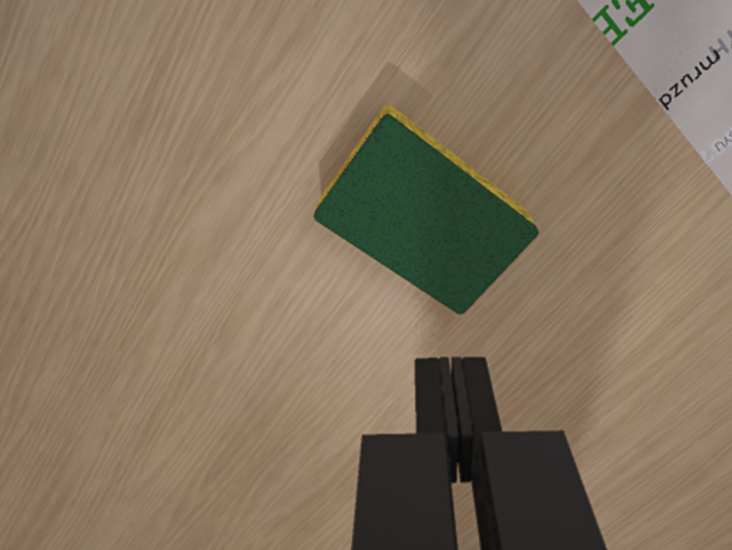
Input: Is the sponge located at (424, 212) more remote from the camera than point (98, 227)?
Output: no
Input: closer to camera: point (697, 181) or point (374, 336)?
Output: point (697, 181)
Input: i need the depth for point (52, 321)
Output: 300 mm
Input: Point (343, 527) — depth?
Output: 371 mm
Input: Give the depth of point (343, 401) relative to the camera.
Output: 317 mm
